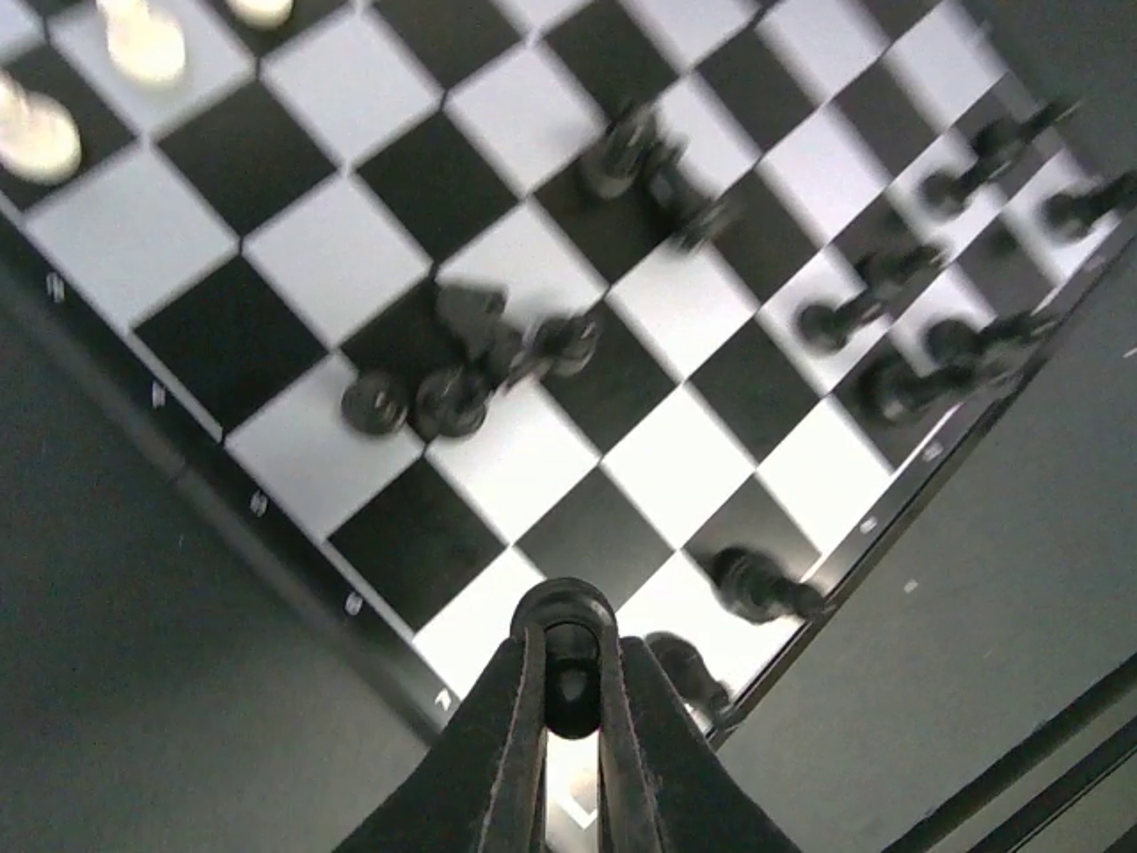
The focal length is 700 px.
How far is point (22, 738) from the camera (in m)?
0.157
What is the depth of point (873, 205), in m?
0.210
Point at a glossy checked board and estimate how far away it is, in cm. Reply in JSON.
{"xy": [262, 217], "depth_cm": 16.5}
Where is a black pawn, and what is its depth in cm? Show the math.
Position in the image: (755, 590)
Edges: (751, 620), (778, 566)
Apparent span = √((778 - 751)² + (620 - 566)²) = 60 px
True span ≈ 1.6 cm
Distance from the camera = focal length × true span / apparent span = 700 × 1.6 / 60 = 18.7 cm
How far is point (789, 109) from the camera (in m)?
0.205
